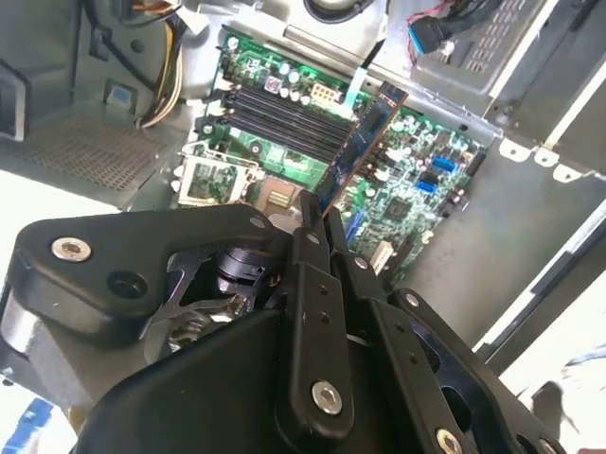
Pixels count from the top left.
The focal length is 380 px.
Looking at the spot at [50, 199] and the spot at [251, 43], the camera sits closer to the spot at [50, 199].
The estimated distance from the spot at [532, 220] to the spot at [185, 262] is 0.27 m.
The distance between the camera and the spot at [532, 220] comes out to 0.27 m.
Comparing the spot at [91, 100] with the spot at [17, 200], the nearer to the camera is the spot at [17, 200].
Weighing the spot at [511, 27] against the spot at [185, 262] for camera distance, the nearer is the spot at [185, 262].
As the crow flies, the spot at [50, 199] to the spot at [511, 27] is 0.25 m.
